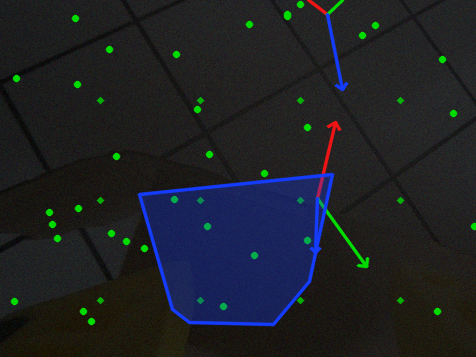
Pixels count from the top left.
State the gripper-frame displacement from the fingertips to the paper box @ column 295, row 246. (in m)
Right: 0.00 meters, up: 0.00 meters, forward: 0.01 meters.
